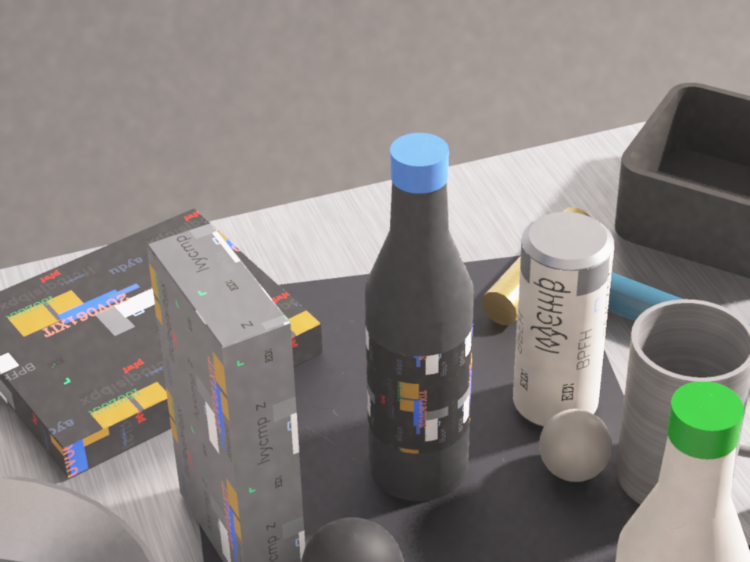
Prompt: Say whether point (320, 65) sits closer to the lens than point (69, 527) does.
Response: No.

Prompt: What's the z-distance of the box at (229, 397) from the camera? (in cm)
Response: 78.6

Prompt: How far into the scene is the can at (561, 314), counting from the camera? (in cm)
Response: 92.1

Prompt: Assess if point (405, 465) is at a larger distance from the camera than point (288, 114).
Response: No.

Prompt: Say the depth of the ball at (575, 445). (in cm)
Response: 92.3

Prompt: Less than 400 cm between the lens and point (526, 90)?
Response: Yes.

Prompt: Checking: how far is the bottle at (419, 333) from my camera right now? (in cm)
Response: 85.7

